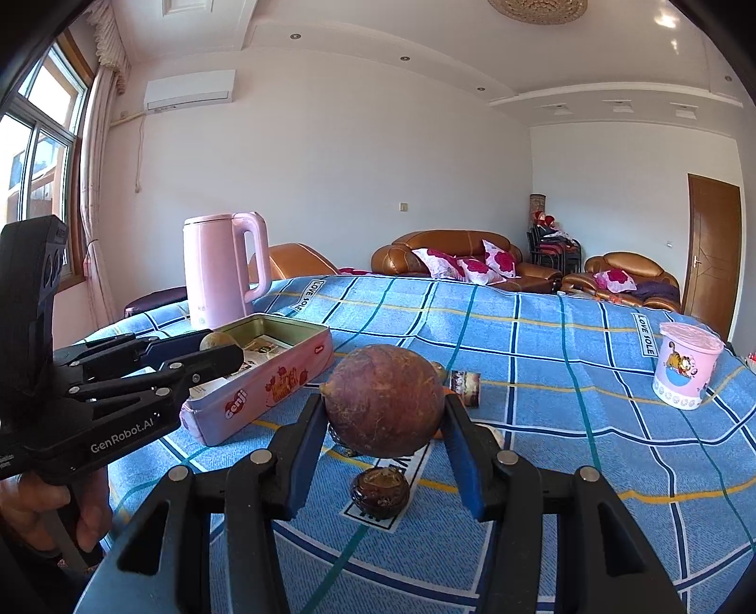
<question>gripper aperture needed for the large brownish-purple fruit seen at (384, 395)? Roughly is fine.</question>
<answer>4 centimetres</answer>
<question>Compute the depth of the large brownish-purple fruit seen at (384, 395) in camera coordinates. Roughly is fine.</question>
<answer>10 centimetres</answer>
